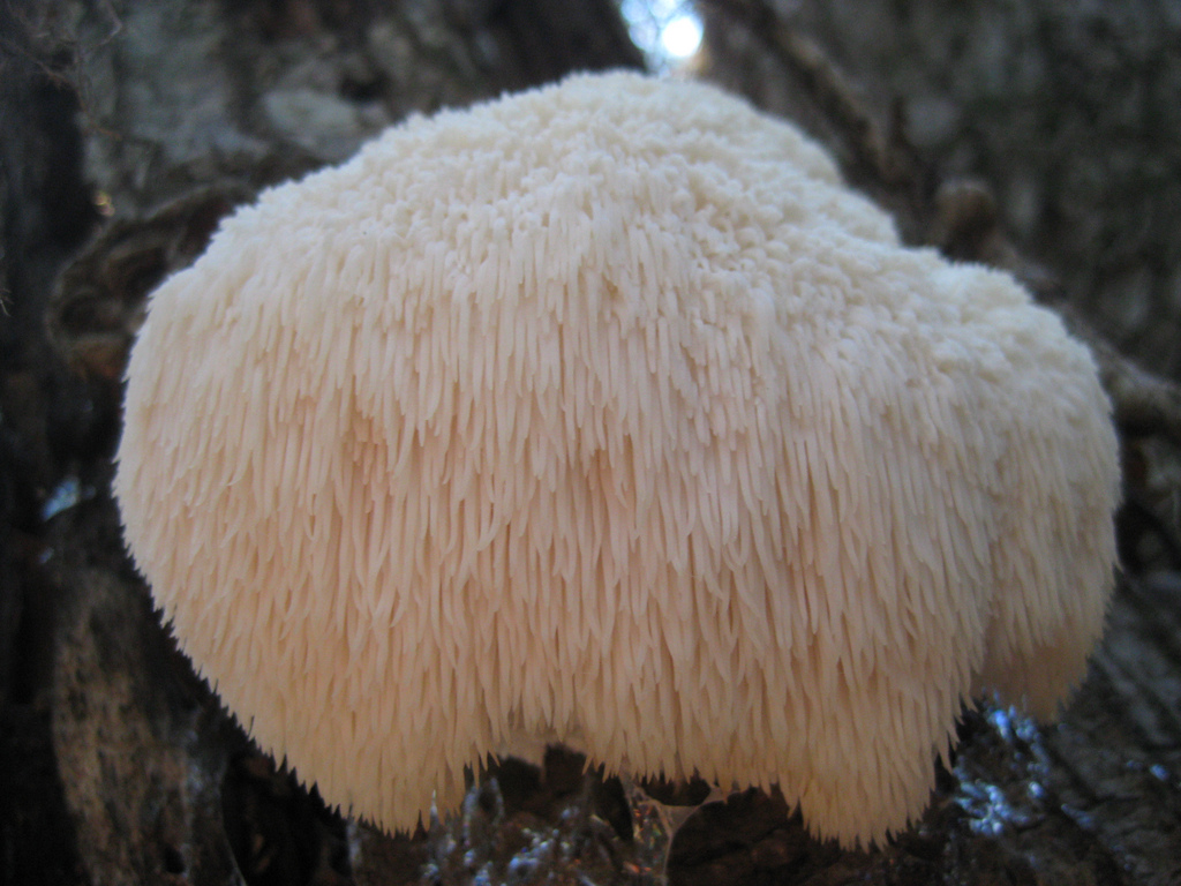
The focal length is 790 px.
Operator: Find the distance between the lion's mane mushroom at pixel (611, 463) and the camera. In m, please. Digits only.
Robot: 0.146
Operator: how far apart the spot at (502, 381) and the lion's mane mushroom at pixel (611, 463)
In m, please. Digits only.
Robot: 0.025
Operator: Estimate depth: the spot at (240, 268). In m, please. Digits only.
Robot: 0.166
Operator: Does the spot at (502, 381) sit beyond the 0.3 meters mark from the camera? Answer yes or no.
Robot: No
